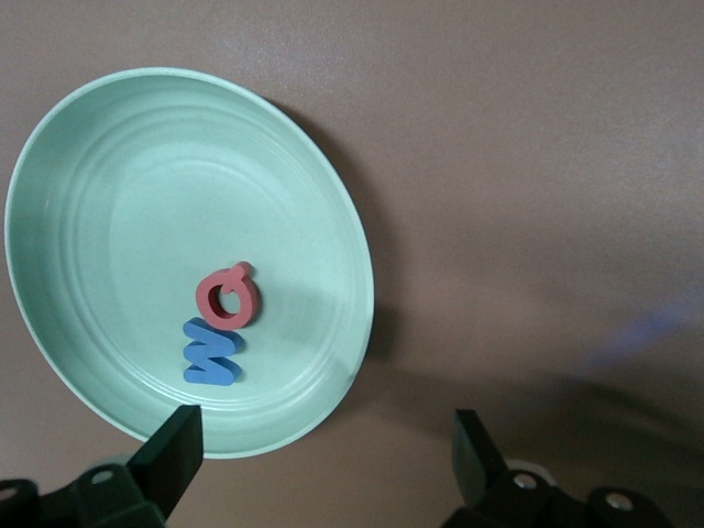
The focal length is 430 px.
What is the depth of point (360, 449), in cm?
24.4
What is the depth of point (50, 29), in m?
0.217
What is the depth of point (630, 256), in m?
0.190
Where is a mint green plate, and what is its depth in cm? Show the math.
Pixel: (320, 210)
Edges: (98, 80), (281, 447)
Size in pixels = sqrt((281 - 98)^2 + (447 - 80)^2) = 410 px
Physical size: about 19.5 cm
Distance from the camera = focal length * physical size / size in pixels = 430 * 19.5 / 410 = 20.5 cm
